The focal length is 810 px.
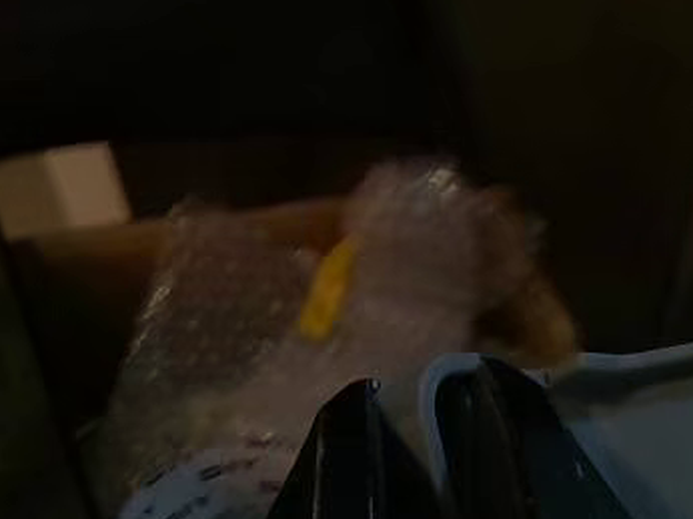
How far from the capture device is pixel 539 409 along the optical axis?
0.09 meters

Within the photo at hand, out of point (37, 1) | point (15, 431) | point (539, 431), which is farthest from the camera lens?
point (37, 1)

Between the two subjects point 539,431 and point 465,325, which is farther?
point 465,325

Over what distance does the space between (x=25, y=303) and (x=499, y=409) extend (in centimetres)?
32.9

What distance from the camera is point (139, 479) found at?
0.32 m

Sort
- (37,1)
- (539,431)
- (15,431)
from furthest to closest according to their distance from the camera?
1. (37,1)
2. (15,431)
3. (539,431)

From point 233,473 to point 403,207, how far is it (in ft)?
0.45

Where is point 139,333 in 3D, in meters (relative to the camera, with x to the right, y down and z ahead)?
(-0.095, 0.034, 0.374)

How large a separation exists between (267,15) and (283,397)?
0.23 m

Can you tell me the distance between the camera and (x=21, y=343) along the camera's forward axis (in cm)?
35.1

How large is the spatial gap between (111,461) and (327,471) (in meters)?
0.27

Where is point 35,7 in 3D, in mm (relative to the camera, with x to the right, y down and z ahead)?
(-172, -139, 457)

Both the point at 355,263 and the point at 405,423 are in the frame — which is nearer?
the point at 405,423

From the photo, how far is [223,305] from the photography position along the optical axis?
0.38 metres

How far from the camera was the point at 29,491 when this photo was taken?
31.6 centimetres

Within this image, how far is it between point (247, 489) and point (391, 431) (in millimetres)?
213

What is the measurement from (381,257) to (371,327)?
0.104 ft

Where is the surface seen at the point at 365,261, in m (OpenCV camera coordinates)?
(0.009, 0.001, 0.367)

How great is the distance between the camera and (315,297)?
0.38 metres

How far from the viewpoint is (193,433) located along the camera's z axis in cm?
32.8

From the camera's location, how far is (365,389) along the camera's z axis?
0.338 ft

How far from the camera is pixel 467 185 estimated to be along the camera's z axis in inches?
14.12
